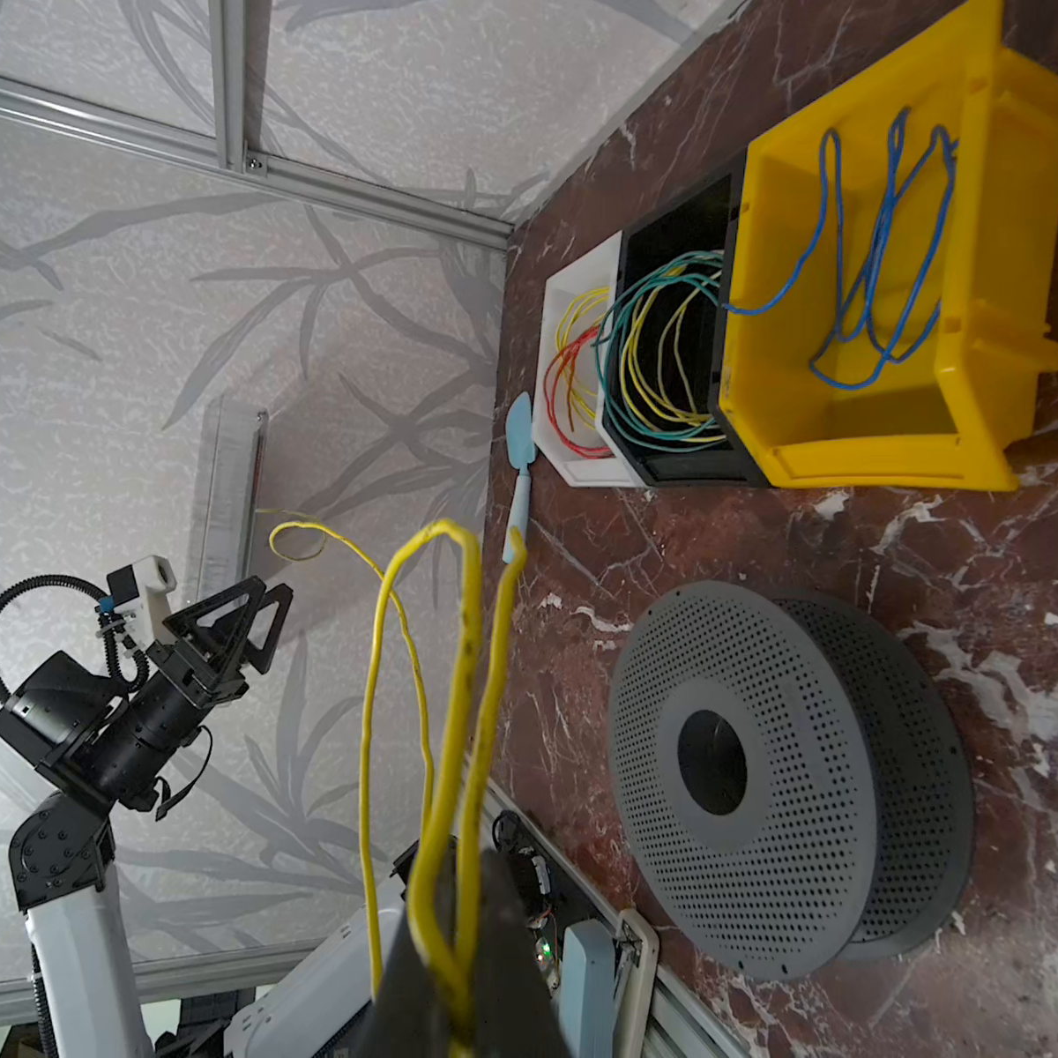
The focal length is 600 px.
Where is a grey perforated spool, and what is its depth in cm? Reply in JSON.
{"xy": [754, 692], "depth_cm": 32.5}
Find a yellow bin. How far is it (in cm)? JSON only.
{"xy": [989, 295], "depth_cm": 24.2}
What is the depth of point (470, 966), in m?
0.07
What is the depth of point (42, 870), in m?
0.45
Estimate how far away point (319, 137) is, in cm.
74.9
